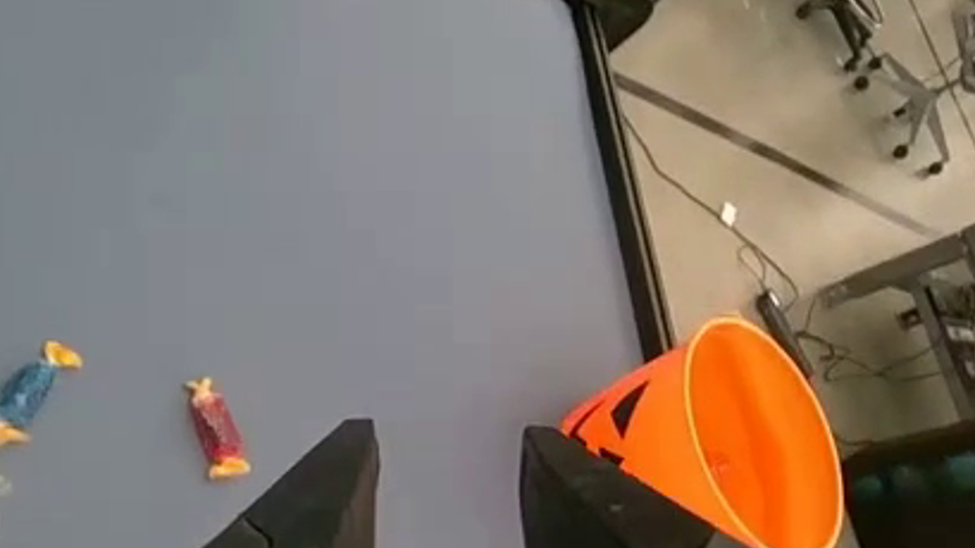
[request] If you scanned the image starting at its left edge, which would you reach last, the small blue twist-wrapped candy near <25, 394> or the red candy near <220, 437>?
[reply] The red candy.
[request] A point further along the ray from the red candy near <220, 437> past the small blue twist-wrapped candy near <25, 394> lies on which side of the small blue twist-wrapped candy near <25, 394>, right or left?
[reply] Left.
